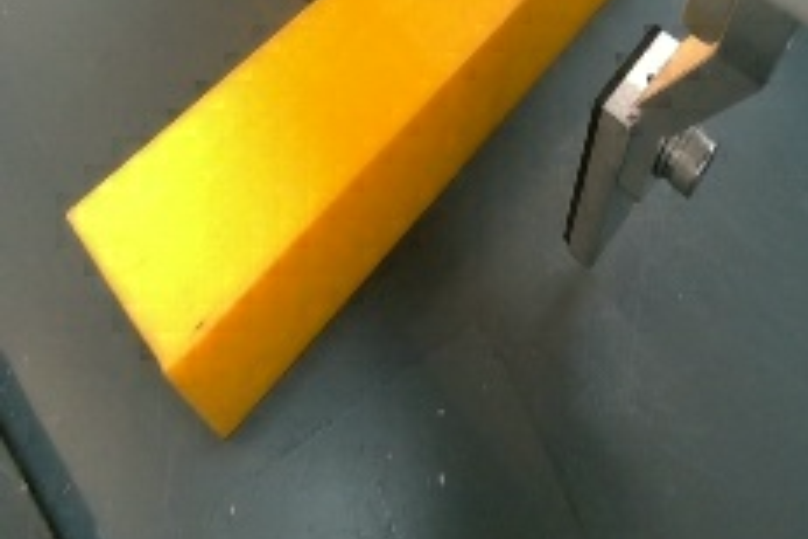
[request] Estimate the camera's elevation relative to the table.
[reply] About 0.134 metres.
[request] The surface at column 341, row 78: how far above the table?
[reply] About 0.037 metres.
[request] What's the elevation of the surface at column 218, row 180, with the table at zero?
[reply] About 0.037 metres.
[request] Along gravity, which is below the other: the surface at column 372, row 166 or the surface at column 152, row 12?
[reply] The surface at column 152, row 12.
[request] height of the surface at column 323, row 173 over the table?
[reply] About 0.036 metres.
